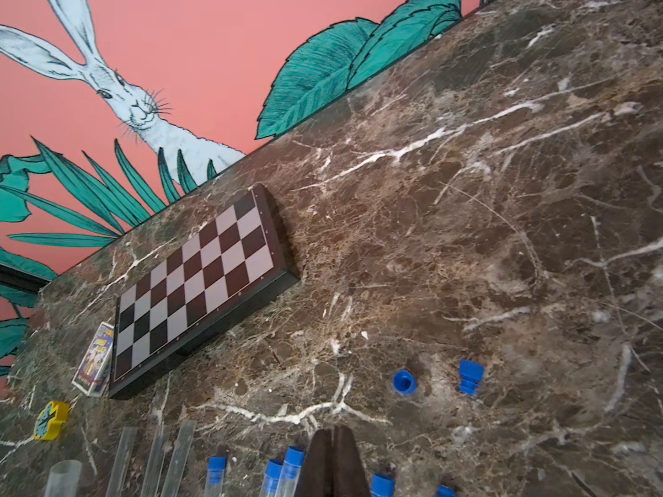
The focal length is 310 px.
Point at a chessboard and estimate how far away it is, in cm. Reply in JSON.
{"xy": [224, 275], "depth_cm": 36.5}
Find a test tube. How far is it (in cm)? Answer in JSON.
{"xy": [218, 461], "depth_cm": 29.3}
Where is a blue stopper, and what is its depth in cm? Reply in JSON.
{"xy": [403, 379], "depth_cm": 23.8}
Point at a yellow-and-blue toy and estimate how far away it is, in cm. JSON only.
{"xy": [53, 415], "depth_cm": 44.8}
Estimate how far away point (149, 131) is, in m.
0.487
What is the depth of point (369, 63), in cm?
45.3
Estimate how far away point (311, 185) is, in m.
0.398
